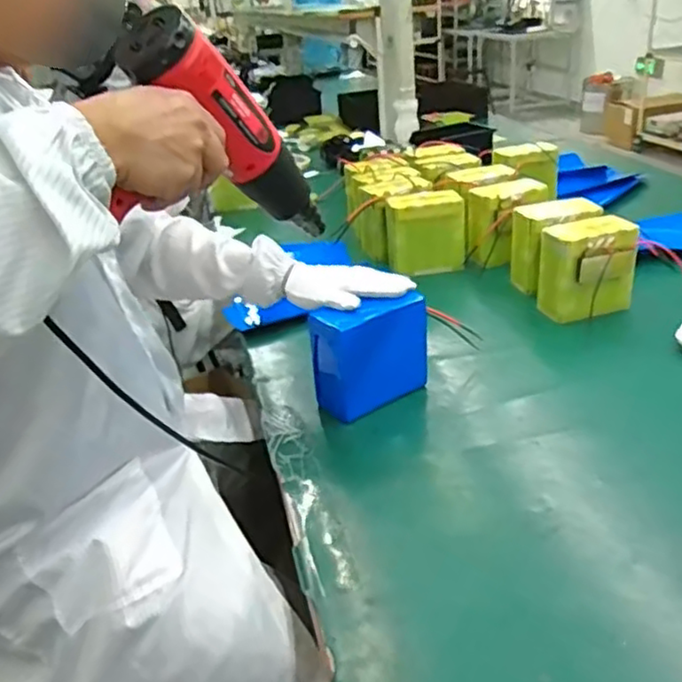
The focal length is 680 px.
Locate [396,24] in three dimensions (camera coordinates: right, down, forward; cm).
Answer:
(15.8, -89.2, 191.7)

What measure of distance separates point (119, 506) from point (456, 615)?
1.241ft

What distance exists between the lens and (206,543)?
29.88 inches

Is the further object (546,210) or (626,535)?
(546,210)

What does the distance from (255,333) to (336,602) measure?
0.57 metres

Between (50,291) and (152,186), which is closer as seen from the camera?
(50,291)

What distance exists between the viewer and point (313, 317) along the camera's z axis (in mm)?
883

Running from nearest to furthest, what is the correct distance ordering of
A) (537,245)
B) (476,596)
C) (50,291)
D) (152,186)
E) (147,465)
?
(50,291)
(152,186)
(476,596)
(147,465)
(537,245)

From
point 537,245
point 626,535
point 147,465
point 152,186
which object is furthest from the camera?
point 537,245

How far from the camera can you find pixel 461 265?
135.5 cm

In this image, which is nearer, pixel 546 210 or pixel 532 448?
pixel 532 448

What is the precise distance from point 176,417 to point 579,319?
0.66 m

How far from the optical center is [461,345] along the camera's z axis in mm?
1086

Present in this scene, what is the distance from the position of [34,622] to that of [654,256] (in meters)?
1.09

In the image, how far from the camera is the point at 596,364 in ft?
3.43

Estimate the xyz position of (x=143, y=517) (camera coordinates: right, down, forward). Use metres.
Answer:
(-0.216, 0.193, 0.749)

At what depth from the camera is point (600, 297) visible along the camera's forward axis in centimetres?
111.1

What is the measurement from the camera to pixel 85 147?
18.21 inches

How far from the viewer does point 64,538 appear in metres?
0.74

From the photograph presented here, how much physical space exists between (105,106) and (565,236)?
2.627ft

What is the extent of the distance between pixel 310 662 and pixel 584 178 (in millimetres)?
1579

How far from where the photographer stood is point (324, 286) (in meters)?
0.91

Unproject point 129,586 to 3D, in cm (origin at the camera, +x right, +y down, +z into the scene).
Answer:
(-21.9, 25.5, 70.9)
